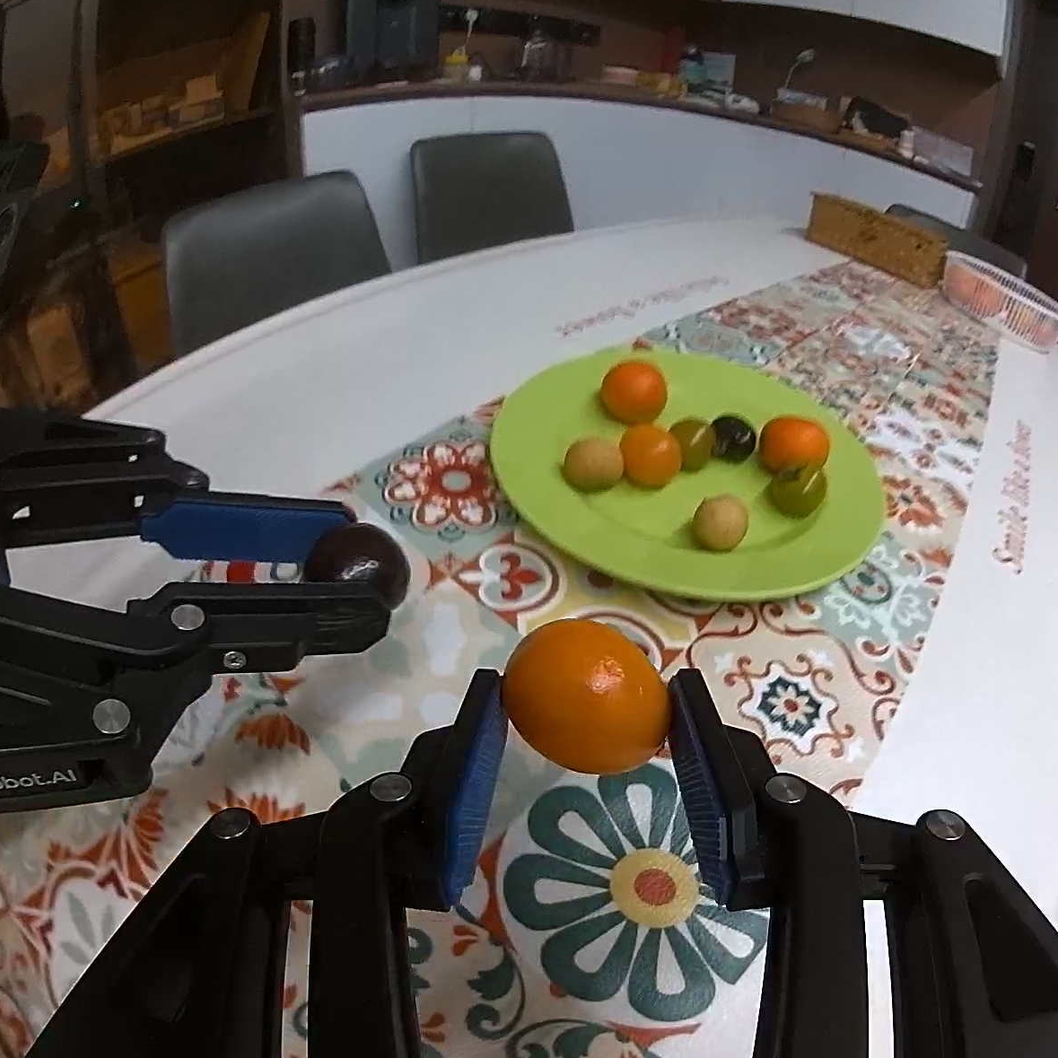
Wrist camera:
**Question:** If someone accidentally deleted half the image and the dark fruit seen at (366, 554) survived, which half went, right or left?
**Answer:** right

**Question:** If the left and right halves of the photo were swapped, would the dark fruit seen at (366, 554) end up in the right half?
**Answer:** yes

**Question:** Would the wicker box seen at (855, 230) be right of centre in a horizontally flipped copy of this image?
**Answer:** no

